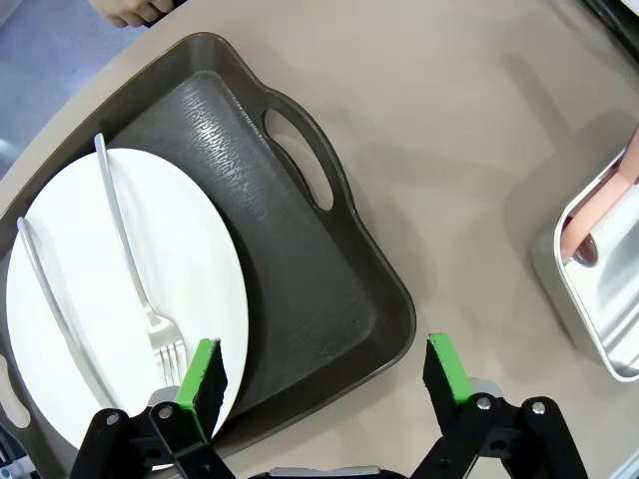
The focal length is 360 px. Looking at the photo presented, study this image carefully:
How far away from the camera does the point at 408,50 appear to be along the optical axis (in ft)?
0.826

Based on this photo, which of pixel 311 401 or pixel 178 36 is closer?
pixel 311 401

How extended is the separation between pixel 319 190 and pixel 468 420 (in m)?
0.189

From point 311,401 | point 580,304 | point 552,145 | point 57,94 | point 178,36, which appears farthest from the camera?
point 57,94

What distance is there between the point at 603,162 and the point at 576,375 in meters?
0.169

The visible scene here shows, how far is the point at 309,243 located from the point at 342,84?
4.86 inches

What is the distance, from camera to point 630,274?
8.27 inches

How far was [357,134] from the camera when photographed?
0.249 m

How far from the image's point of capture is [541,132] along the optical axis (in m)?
0.232

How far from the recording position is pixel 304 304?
24.0cm

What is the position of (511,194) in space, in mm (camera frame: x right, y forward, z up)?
(137, 231, 36)

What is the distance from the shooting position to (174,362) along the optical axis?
23.5 centimetres

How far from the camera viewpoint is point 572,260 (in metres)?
0.218

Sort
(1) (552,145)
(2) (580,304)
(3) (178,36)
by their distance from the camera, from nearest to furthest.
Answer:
(2) (580,304) < (1) (552,145) < (3) (178,36)

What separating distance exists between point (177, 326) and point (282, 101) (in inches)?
6.62

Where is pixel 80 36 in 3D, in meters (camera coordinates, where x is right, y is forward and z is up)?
(-1.203, 1.322, 1.052)

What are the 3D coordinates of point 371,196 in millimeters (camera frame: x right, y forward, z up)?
(36, 243, 33)

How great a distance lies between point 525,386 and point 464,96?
21.8 centimetres

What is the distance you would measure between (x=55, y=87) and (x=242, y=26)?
1.691 meters

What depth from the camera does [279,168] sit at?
25.3 centimetres

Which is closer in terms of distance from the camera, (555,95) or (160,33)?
(555,95)

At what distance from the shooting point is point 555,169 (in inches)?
8.98

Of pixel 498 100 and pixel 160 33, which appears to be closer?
pixel 498 100
